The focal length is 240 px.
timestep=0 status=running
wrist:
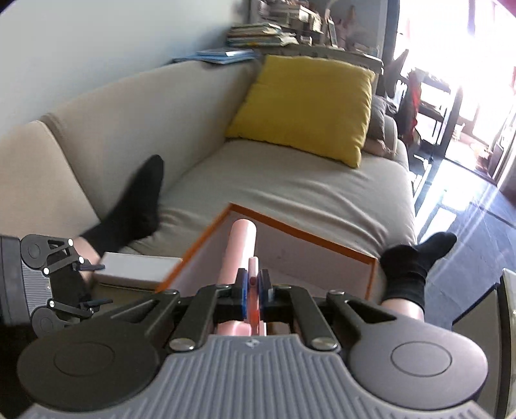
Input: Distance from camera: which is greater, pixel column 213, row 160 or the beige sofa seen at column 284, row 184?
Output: pixel column 213, row 160
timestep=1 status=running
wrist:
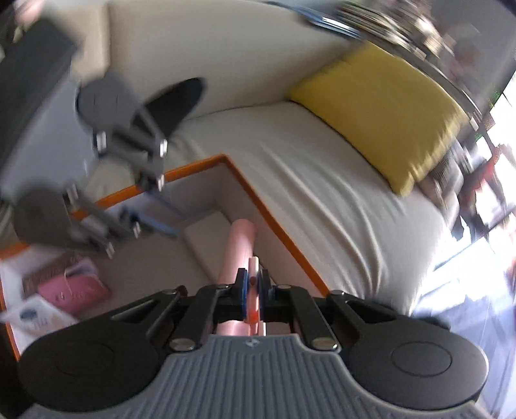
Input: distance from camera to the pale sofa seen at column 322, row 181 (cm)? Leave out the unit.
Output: 42.8
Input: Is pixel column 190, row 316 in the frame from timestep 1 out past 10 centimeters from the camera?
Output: no
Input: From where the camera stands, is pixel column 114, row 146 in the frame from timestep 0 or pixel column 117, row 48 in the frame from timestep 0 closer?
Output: pixel column 114, row 146 in the frame from timestep 0
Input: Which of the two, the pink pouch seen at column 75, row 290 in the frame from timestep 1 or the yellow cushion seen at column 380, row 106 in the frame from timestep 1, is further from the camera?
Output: yellow cushion
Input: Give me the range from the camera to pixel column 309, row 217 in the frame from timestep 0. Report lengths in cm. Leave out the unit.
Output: 45.8
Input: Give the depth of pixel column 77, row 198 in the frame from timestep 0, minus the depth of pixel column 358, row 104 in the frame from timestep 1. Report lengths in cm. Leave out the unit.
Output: -15.0
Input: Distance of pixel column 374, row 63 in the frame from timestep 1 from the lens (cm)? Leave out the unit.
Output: 52.5
